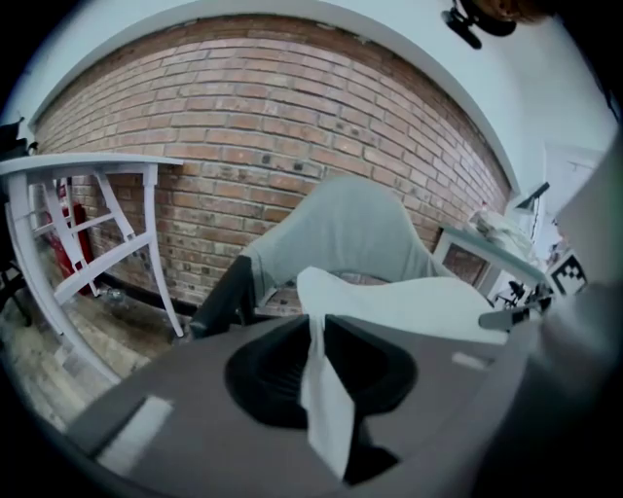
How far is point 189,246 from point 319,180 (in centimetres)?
57.7

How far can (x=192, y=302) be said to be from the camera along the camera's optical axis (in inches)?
23.68

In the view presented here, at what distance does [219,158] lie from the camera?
0.403 m

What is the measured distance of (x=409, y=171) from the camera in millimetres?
525

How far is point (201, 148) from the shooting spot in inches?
14.80

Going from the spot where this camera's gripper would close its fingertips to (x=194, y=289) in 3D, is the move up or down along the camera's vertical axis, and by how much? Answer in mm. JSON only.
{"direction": "down", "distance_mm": 159}

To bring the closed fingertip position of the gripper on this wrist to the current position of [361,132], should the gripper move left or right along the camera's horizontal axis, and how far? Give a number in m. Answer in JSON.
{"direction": "right", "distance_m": 0.171}

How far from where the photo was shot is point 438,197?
1.963 feet

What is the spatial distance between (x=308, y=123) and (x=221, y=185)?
363mm

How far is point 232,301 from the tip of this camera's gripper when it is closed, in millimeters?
87

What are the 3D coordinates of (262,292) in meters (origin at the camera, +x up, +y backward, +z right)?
(-0.077, -0.227, -0.082)

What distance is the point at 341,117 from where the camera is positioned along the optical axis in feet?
1.356

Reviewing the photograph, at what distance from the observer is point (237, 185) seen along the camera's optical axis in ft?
1.475

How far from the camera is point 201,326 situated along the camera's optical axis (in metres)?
0.085

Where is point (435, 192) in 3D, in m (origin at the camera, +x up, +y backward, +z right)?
(0.266, -0.583, 0.614)

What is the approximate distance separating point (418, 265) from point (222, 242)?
668 millimetres

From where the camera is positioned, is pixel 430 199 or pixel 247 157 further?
pixel 430 199

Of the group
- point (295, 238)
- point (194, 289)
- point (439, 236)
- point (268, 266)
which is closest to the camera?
point (268, 266)

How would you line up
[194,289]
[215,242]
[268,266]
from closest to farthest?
[268,266] → [215,242] → [194,289]

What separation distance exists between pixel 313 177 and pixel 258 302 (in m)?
0.431

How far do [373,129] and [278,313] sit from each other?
914 mm

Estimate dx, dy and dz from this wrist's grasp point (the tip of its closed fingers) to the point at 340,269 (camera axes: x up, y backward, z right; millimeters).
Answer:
(-16, -293, 69)

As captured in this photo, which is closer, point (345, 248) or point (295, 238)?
point (295, 238)

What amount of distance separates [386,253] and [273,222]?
1.291 ft

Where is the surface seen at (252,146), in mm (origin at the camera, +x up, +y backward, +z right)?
(327, -411, -197)

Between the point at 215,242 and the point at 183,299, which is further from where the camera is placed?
the point at 183,299

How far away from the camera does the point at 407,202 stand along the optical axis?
1.900 ft
